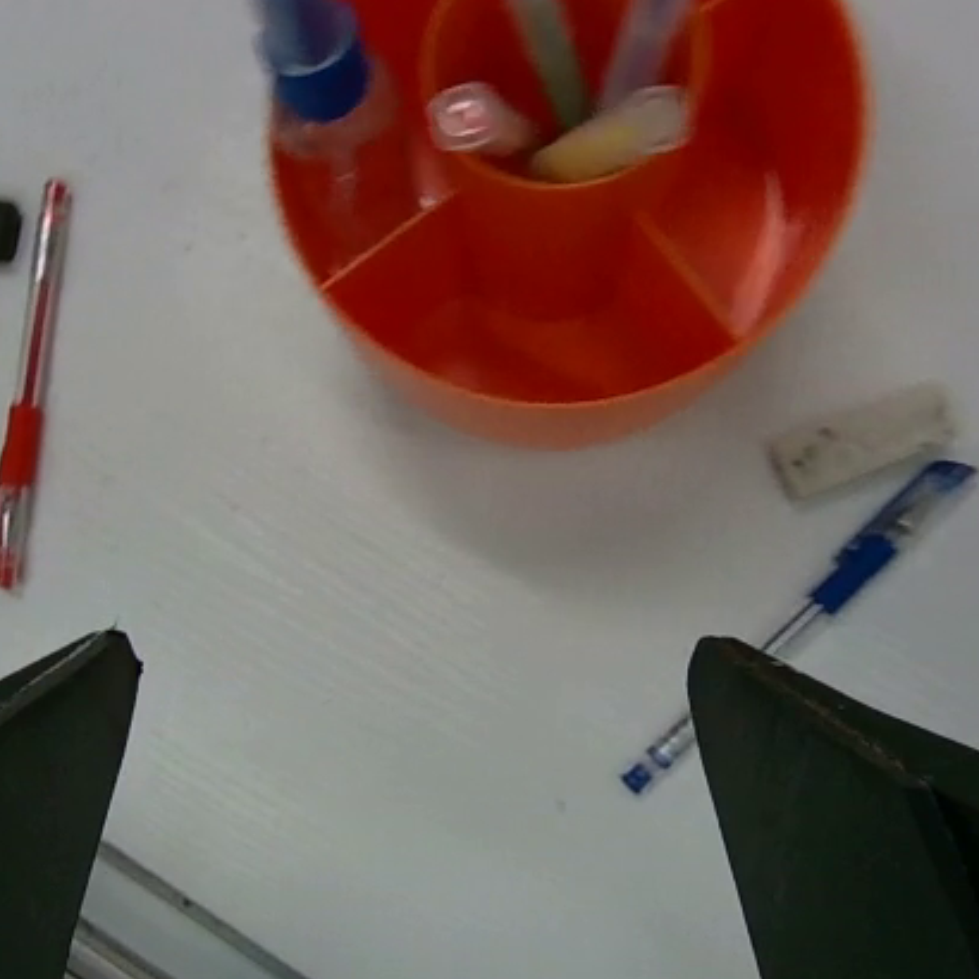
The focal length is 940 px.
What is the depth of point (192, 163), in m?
0.341
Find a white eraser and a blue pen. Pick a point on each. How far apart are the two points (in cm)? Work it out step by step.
White eraser: at (860, 440), depth ≈ 29.5 cm
Blue pen: at (808, 619), depth ≈ 29.8 cm
Gap in the image plane ≈ 5.9 cm
Depth gap = 29.8 - 29.5 = 0.3 cm
Straight-line distance = √(gap in the image plane² + depth gap²) = √(5.9² + 0.3²) = 5.9 cm
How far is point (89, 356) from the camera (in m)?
0.339
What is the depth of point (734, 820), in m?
0.128
